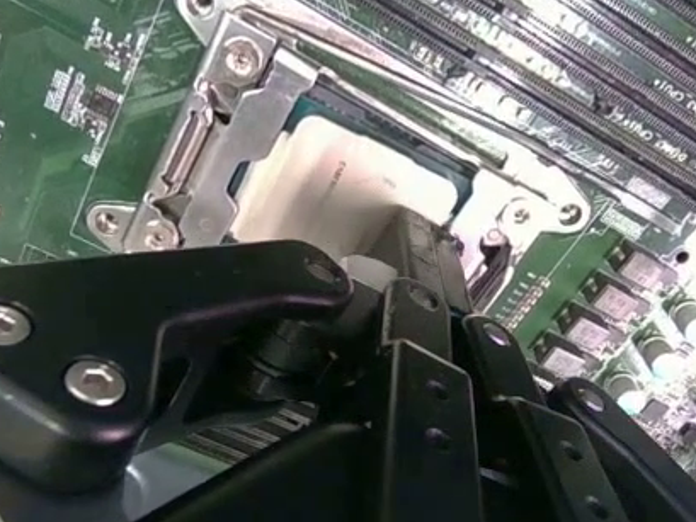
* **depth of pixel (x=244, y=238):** 157 mm.
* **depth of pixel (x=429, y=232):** 154 mm.
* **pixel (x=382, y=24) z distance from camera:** 140 mm.
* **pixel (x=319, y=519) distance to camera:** 74 mm.
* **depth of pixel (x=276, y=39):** 139 mm.
